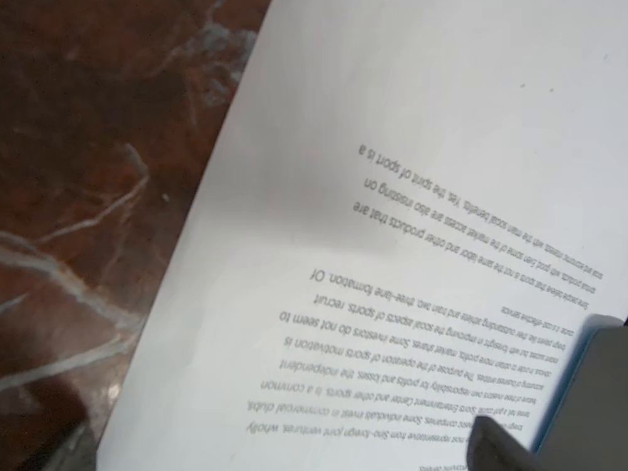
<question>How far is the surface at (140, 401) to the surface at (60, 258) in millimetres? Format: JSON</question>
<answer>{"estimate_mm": 38}</answer>
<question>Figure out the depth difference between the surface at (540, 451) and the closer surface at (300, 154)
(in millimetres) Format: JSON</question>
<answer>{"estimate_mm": 115}</answer>
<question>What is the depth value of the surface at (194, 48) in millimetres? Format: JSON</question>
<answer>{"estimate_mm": 78}</answer>
